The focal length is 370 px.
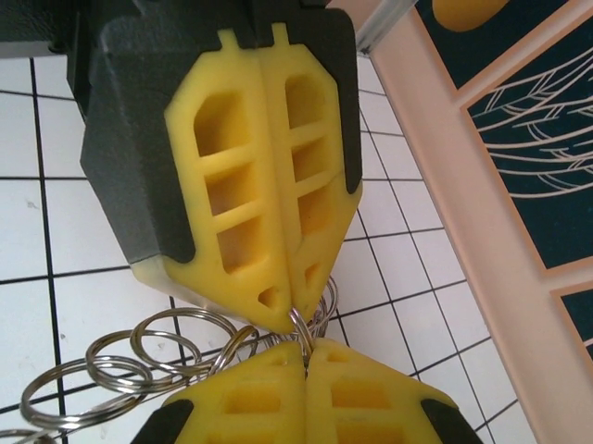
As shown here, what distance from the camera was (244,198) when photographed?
0.07 meters

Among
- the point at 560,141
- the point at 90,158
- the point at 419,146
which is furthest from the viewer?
the point at 419,146

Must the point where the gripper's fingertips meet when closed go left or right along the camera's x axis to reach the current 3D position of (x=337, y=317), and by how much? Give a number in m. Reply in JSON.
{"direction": "right", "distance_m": 0.051}

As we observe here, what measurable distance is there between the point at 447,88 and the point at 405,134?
0.377 feet

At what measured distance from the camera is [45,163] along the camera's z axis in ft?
1.18

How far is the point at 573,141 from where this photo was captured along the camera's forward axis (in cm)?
53.4

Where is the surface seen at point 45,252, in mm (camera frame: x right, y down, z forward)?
(-226, 24, 327)

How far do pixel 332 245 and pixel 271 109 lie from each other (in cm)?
3.5

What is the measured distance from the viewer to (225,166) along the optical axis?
65 millimetres

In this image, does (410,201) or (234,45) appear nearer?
(234,45)

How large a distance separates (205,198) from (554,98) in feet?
2.17

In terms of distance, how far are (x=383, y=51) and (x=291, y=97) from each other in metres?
0.84

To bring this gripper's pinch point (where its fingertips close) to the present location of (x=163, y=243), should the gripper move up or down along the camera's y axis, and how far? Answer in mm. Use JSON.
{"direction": "up", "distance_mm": 31}

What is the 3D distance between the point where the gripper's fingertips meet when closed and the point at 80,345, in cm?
29.6

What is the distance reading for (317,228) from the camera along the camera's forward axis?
0.09 metres

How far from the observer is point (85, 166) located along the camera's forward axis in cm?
8.9

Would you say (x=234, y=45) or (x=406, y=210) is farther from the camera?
(x=406, y=210)

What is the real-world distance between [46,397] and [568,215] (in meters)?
0.68

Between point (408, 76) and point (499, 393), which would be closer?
point (499, 393)

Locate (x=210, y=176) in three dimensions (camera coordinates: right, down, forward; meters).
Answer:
(-0.015, -0.009, 0.065)

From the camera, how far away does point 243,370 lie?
74 millimetres

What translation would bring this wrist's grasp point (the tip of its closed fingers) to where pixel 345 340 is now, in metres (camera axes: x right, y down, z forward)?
(0.059, 0.109, 0.363)

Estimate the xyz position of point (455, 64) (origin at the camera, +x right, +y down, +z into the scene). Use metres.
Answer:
(0.296, -0.301, 0.675)

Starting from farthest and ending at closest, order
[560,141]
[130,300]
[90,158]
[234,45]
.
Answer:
[560,141], [130,300], [90,158], [234,45]

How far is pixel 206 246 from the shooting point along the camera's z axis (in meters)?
0.07

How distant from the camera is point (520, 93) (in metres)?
0.59

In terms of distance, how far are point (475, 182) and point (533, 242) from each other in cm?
14.0
